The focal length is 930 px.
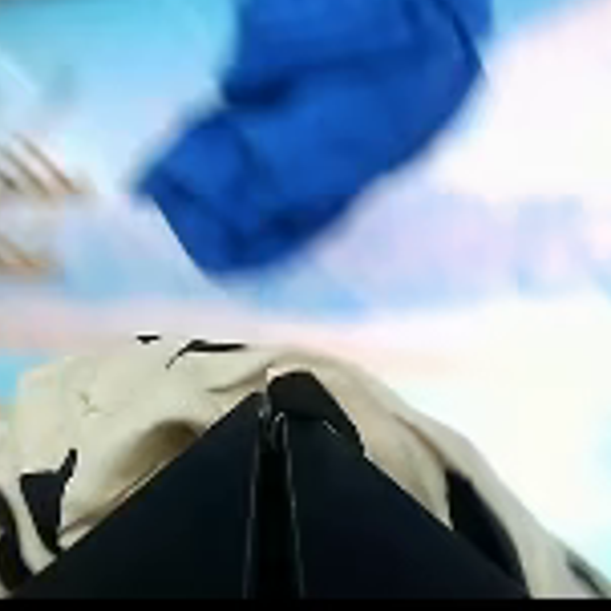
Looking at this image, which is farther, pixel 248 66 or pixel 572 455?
pixel 248 66

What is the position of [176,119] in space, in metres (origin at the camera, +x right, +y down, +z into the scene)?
(-0.137, -0.197, 0.978)

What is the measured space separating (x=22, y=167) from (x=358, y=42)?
431mm

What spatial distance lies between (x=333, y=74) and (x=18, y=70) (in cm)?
50.8

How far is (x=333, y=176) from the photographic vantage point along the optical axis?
0.815m

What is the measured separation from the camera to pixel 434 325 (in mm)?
723

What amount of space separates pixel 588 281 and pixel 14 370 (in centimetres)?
53.1

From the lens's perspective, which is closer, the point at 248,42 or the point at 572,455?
the point at 572,455

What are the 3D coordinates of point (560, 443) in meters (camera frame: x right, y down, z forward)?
(0.172, 0.093, 0.637)

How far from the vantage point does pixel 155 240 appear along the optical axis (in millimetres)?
897

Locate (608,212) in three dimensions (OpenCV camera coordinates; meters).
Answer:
(0.228, -0.070, 0.712)

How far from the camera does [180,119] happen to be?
97.5 cm

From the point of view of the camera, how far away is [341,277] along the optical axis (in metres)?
0.784

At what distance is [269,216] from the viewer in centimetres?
81.8

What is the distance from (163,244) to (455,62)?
1.037ft

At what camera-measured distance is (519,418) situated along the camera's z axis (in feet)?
2.150

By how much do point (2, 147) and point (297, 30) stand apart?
1.355ft

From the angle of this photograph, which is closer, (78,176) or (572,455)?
(572,455)

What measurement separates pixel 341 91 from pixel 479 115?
122 millimetres

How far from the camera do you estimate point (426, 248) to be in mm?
763

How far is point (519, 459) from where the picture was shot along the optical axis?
64.1 cm
